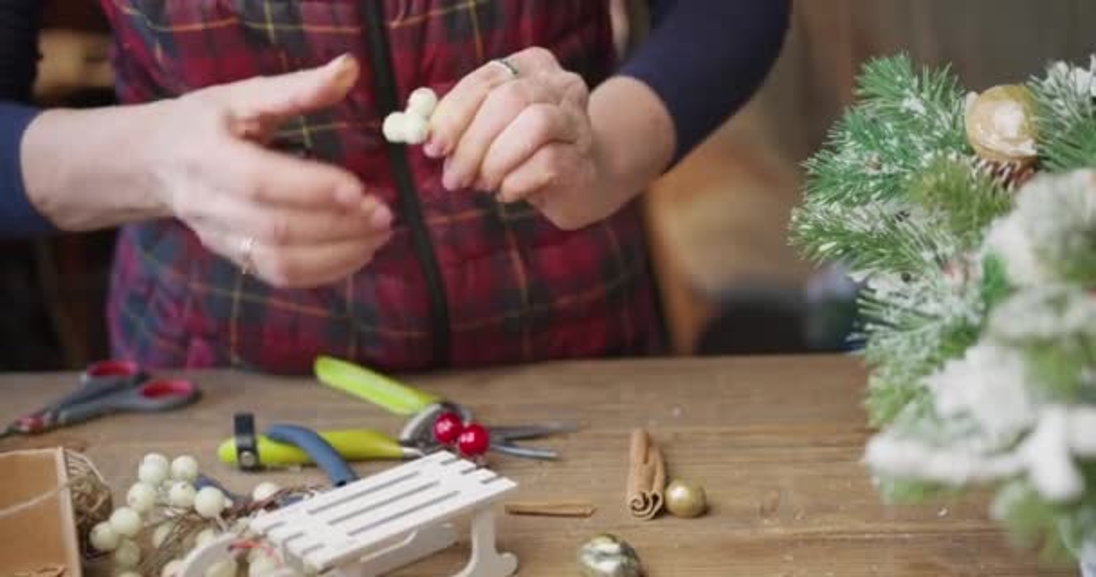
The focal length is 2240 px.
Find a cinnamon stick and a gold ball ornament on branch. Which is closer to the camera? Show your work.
Cinnamon stick: pixel (644, 476), depth ≈ 118.7 cm
Gold ball ornament on branch: pixel (1003, 132), depth ≈ 100.3 cm
Compare the depths: 100.3 < 118.7
Answer: gold ball ornament on branch
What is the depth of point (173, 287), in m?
1.438
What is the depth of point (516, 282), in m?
1.410
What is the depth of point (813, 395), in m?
1.309
